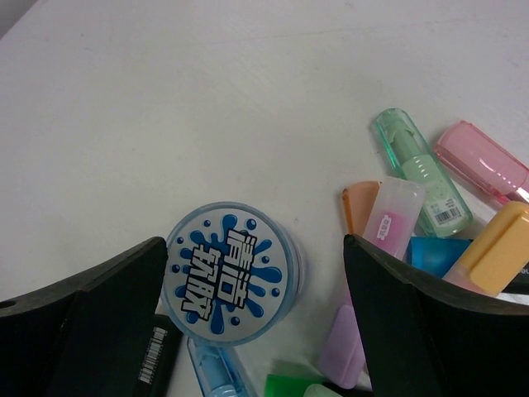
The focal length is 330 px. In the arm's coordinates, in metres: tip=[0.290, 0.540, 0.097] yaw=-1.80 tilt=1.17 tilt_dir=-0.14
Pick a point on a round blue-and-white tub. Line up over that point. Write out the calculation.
Round blue-and-white tub: pixel (231, 271)
Going straight down, the gripper lands at: (254, 243)
Offset right in the image ≈ -0.009 m
Offset up in the image ≈ -0.012 m
Image right, in the arm's axes = (cos(yaw), sin(yaw)) = (cos(-1.80), sin(-1.80)) = (-0.227, -0.974)
Image up, in the arm's axes = (-sin(yaw), cos(yaw)) = (0.974, -0.227)
Move = offset right × image right + offset up × image up = -0.009 × (-0.227, -0.974) + (-0.012) × (0.974, -0.227) = (-0.010, 0.011) m
New position = tip + move = (0.290, 0.540) + (-0.010, 0.011) = (0.280, 0.551) m
Length of the move = √((-0.010)² + 0.011²) = 0.015 m
Lined up already (within 0.02 m)? 0.015 < 0.02, so yes
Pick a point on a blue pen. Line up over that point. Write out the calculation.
Blue pen: pixel (216, 368)
Going straight down, the gripper lands at: (254, 243)
Offset right in the image ≈ -0.038 m
Offset up in the image ≈ -0.065 m
Image right, in the arm's axes = (cos(yaw), sin(yaw)) = (cos(-1.80), sin(-1.80)) = (-0.227, -0.974)
Image up, in the arm's axes = (-sin(yaw), cos(yaw)) = (0.974, -0.227)
Move = offset right × image right + offset up × image up = -0.038 × (-0.227, -0.974) + (-0.065) × (0.974, -0.227) = (-0.055, 0.052) m
New position = tip + move = (0.290, 0.540) + (-0.055, 0.052) = (0.235, 0.592) m
Length of the move = √((-0.055)² + 0.052²) = 0.076 m
Lined up already (within 0.02 m)? 0.076 ≥ 0.02, so no
